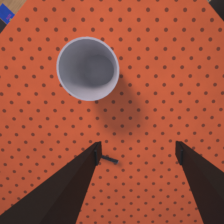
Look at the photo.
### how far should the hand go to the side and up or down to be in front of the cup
Left: 97 mm, up: 65 mm

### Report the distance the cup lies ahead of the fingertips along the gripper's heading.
218 mm

